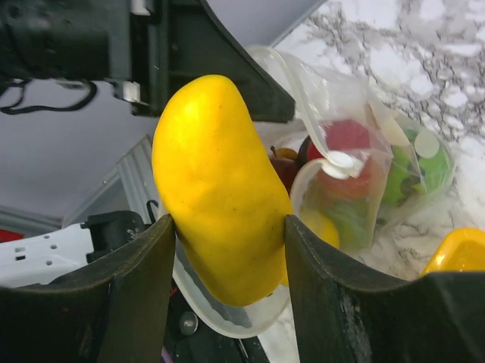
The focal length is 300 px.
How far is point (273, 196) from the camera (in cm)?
13.9
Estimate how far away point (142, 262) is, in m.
0.09
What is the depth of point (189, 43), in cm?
17.2
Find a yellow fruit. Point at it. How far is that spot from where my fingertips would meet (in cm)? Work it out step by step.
Where the fingertips would meet: pixel (232, 222), depth ≈ 14.9 cm
Yellow fruit: pixel (224, 196), depth ≈ 12.5 cm
Ahead = object depth - fingertip depth = 12.5 - 14.9 = -2.4 cm
Right of the fingertips ≈ -0.2 cm
Down from the fingertips ≈ -1.4 cm
Total distance = √(ahead² + right² + down²) = √((-2.4)² + (-0.2)² + (-1.4)²) = 2.8 cm
